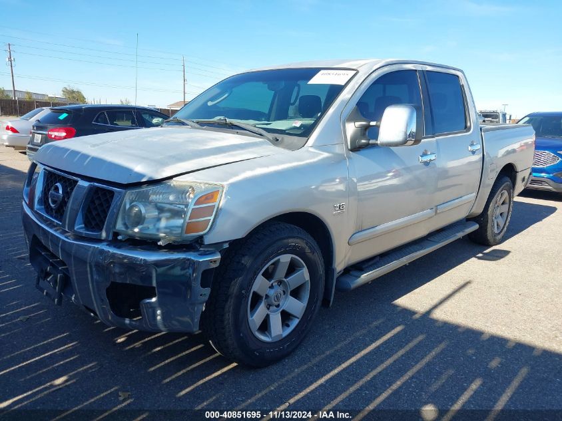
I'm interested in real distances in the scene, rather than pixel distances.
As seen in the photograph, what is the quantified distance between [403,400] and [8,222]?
5.19m

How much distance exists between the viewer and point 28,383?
2.48 metres

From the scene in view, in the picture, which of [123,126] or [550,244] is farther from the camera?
[123,126]

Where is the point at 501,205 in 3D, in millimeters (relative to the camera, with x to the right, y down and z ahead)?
(2653, -64, 5463)

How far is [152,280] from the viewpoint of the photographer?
2.21 metres

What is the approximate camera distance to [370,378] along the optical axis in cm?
265

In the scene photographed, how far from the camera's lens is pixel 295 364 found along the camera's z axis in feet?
9.14

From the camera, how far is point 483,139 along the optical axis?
15.4 feet

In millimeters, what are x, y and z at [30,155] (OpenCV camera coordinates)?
(-5092, -1110, 9238)

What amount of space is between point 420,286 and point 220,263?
2373mm

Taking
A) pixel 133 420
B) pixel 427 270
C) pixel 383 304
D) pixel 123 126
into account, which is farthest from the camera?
pixel 123 126

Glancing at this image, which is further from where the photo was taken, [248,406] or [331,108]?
[331,108]

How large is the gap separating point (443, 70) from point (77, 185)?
3.52m

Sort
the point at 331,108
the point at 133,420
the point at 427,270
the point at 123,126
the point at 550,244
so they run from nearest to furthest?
the point at 133,420 → the point at 331,108 → the point at 427,270 → the point at 550,244 → the point at 123,126

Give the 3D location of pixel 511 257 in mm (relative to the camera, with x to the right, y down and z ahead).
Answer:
(2609, 528, 5154)

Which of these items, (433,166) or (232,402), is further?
(433,166)

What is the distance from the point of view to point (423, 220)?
382 centimetres

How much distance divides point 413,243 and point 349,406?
1.99m

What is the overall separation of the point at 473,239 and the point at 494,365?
289 centimetres

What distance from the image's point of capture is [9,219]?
5768mm

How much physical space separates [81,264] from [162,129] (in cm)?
134

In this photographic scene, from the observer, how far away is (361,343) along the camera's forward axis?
9.99 feet

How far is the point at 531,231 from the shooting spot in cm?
645
